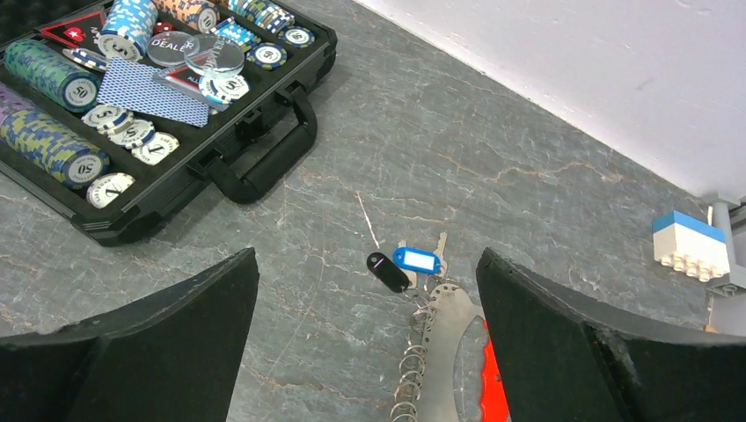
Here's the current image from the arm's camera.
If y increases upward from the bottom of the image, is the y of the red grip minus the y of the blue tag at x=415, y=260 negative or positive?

negative

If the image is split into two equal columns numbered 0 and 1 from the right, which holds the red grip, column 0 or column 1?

column 0

